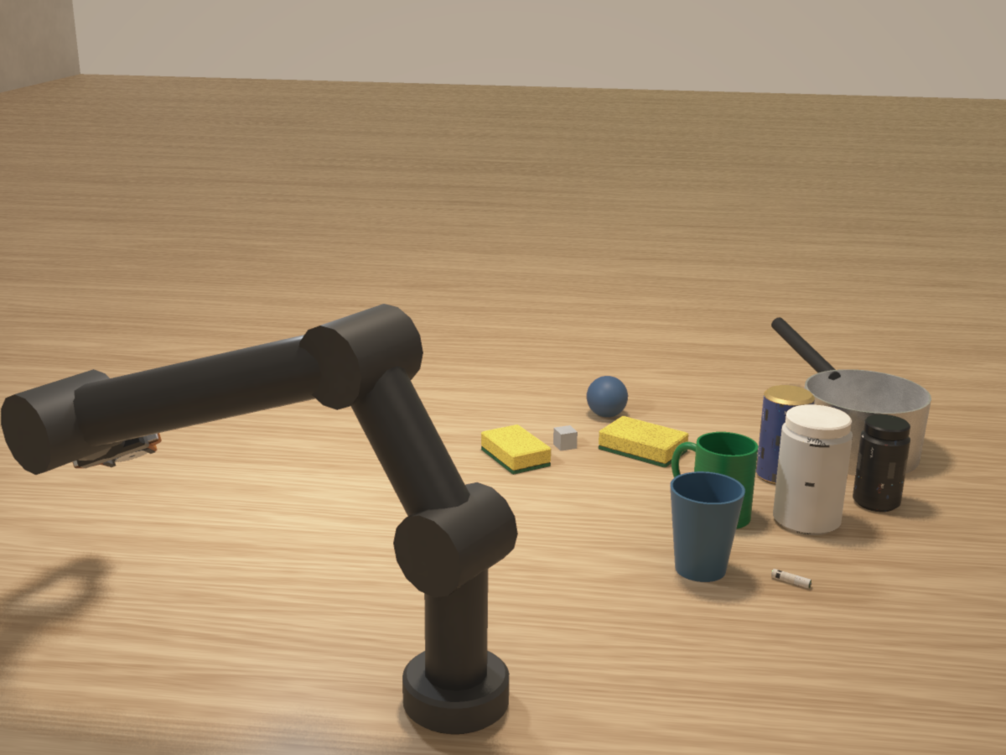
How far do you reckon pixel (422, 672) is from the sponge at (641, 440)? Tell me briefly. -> roughly 0.62 m
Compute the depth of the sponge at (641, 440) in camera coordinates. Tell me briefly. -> About 1.60 m.
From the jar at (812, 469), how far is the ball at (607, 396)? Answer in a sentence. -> The distance is about 0.41 m.
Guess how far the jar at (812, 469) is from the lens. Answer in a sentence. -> It's about 1.38 m away.
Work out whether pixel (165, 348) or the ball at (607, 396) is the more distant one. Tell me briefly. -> Probably pixel (165, 348).
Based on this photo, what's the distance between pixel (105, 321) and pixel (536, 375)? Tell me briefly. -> Roughly 0.84 m.
